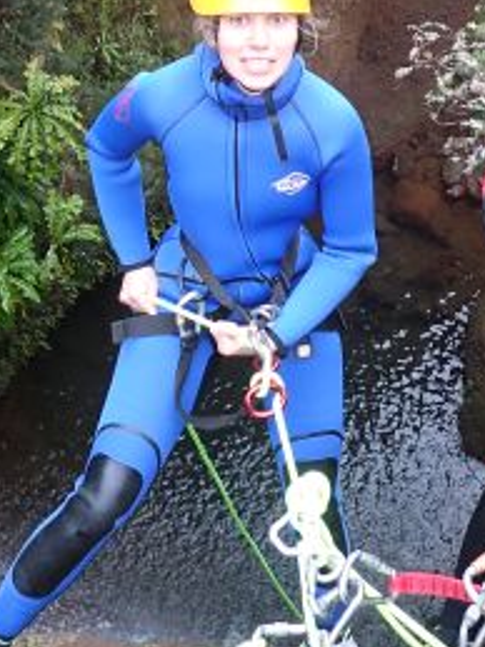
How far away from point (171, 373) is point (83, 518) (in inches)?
20.8

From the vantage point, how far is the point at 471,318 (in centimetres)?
815

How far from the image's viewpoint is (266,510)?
671 cm

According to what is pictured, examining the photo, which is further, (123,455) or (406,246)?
(406,246)

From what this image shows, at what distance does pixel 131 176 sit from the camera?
360 cm

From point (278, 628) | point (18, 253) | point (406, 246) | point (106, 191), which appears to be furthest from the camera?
point (406, 246)

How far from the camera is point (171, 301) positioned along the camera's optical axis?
367 cm

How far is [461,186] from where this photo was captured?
9283mm

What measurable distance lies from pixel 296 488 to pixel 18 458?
4.67 metres

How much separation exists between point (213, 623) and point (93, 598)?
0.69 metres

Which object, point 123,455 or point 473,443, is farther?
point 473,443

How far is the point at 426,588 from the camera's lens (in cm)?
257

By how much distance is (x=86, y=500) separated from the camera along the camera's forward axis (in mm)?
3309

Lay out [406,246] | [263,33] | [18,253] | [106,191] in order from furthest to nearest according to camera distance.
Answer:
[406,246], [18,253], [106,191], [263,33]

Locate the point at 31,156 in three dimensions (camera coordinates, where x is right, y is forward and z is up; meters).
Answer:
(-1.25, 6.14, 1.00)

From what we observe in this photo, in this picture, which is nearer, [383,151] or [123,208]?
[123,208]

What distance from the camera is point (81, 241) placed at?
300 inches

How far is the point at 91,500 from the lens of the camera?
10.9 feet

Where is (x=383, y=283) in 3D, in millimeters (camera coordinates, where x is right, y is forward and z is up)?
(1188, 8613, 341)

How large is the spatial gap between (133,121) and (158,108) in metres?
0.13

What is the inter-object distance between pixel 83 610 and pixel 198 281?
3050mm

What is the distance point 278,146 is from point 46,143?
10.4 ft

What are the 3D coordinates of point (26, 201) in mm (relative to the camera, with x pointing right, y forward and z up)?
(-1318, 6404, 763)
